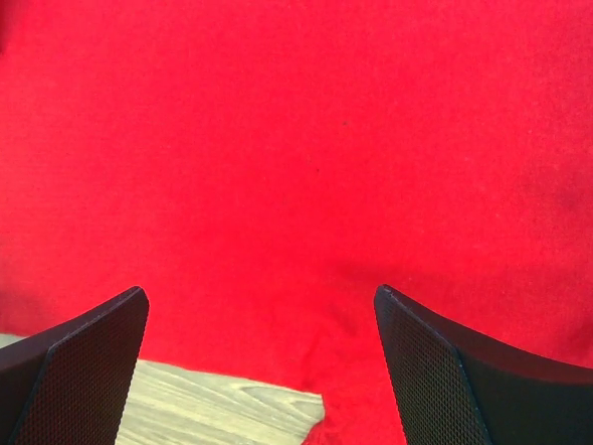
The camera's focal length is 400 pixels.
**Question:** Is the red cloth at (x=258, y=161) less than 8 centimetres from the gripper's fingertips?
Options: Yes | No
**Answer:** No

